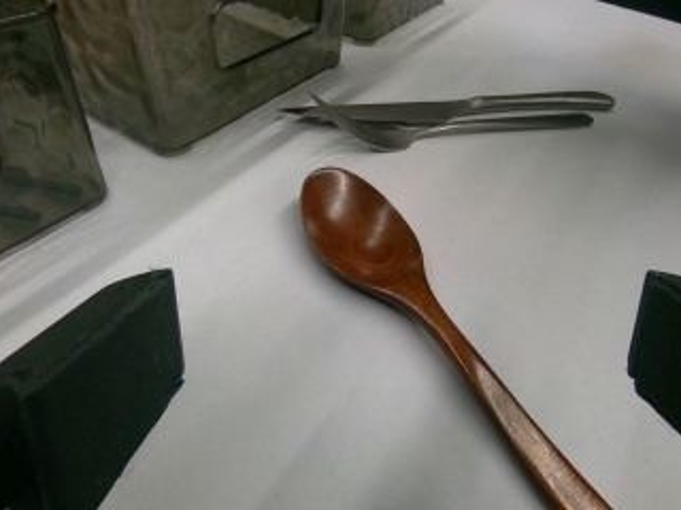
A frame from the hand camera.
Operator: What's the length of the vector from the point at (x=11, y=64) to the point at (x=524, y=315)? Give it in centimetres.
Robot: 19.6 centimetres
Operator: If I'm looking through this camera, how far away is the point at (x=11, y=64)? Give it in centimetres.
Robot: The depth is 14.8 centimetres.
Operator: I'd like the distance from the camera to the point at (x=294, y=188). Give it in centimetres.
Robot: Maybe 21.8 centimetres.
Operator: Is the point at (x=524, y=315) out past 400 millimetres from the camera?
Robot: No
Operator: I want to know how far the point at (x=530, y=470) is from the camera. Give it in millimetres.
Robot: That's 132 millimetres.
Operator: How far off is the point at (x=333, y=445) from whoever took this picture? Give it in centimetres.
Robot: The camera is 13.7 centimetres from the point at (x=333, y=445).
